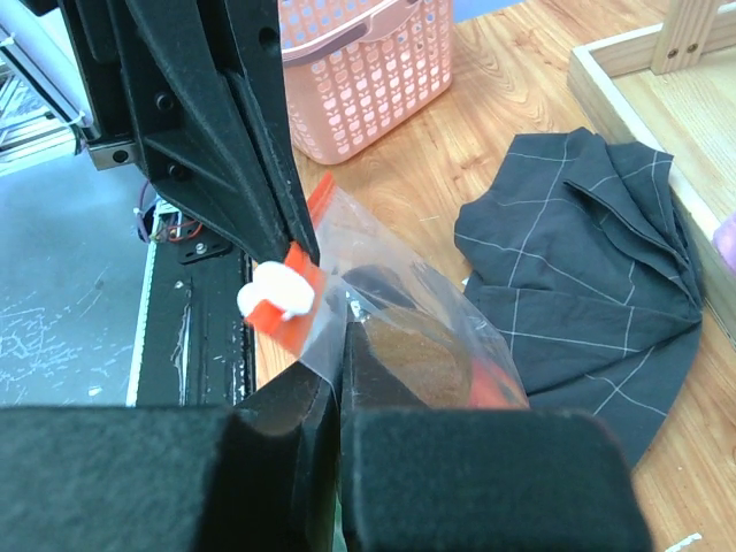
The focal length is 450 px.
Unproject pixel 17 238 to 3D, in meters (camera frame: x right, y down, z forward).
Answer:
(-0.523, -0.052, 0.668)

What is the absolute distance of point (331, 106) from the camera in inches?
19.93

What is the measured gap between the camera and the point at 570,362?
14.02 inches

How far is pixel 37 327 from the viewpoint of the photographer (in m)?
0.550

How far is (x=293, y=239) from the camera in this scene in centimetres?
14.9

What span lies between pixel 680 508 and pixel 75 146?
3.119 feet

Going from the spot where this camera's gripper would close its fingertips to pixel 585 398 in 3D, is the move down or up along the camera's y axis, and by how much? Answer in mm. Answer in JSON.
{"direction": "down", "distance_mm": 76}

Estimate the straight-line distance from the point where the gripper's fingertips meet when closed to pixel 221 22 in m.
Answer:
0.112

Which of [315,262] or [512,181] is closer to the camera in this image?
[315,262]

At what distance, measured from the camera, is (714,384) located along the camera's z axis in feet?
1.110

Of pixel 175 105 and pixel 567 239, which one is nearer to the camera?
pixel 175 105

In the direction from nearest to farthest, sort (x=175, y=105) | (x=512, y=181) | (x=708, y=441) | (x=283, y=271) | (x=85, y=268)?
1. (x=283, y=271)
2. (x=175, y=105)
3. (x=708, y=441)
4. (x=512, y=181)
5. (x=85, y=268)

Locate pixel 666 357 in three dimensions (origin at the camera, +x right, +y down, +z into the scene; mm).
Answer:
(232, 65, 341)

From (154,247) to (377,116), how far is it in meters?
0.332

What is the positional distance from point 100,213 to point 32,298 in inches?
5.83

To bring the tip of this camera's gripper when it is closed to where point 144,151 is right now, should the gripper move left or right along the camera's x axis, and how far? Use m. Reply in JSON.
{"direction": "left", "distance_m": 0.076}

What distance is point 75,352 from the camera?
1.675ft

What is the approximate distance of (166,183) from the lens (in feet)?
0.585

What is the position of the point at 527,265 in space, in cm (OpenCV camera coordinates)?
(13.9, -0.7, 38.3)

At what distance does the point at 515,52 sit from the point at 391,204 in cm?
32.0

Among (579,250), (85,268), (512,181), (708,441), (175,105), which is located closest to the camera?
(175,105)

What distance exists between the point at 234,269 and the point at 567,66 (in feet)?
1.670

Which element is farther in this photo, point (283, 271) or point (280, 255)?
point (280, 255)

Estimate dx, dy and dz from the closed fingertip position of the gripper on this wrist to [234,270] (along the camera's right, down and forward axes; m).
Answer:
(-0.147, -0.022, 0.376)

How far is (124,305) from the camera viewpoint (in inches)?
21.01

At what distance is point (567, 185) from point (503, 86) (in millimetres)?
227

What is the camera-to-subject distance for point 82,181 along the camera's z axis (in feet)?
2.349
